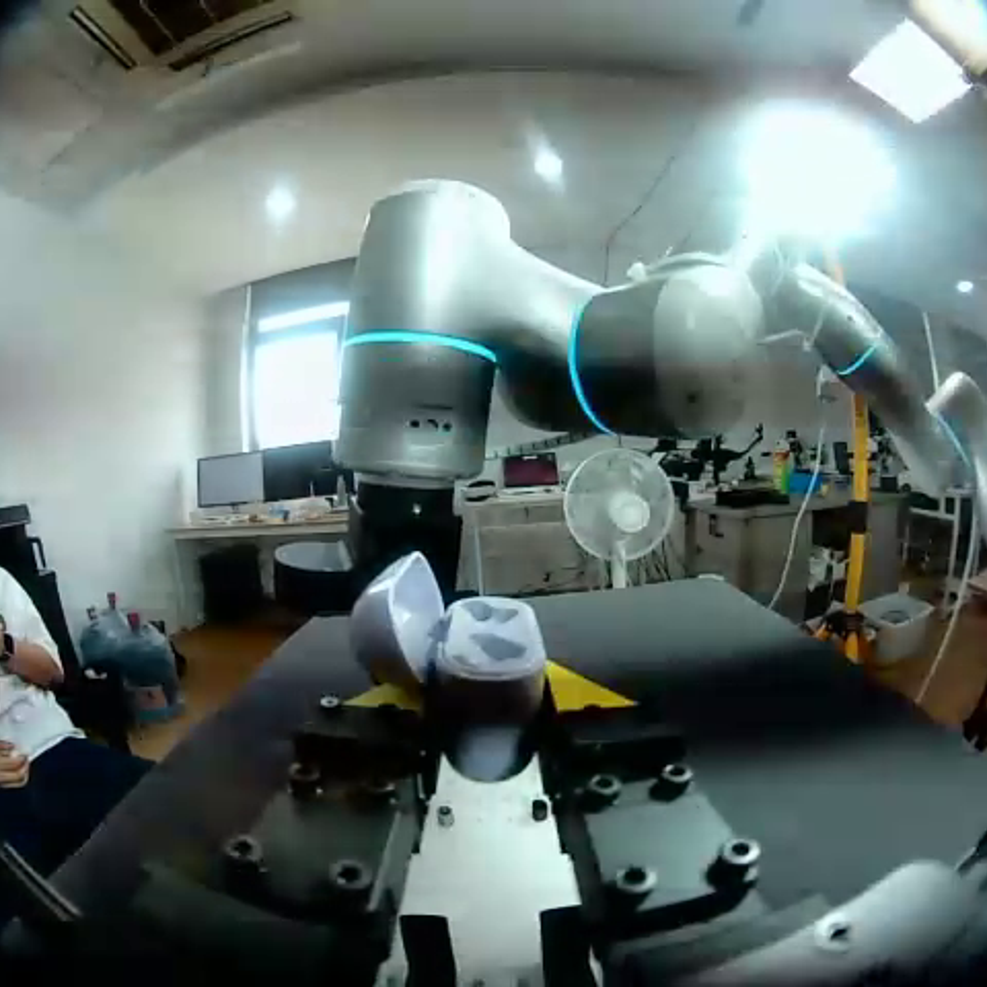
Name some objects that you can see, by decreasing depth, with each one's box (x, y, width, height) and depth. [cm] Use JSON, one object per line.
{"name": "computer monitor", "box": [504, 452, 55, 35], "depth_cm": 264.7}
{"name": "computer monitor", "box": [263, 440, 91, 62], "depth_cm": 252.3}
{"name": "computer monitor", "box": [197, 452, 68, 56], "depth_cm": 252.3}
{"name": "plastic water bottle", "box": [117, 611, 66, 113], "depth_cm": 133.1}
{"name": "white electric fan", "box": [563, 448, 111, 140], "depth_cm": 111.4}

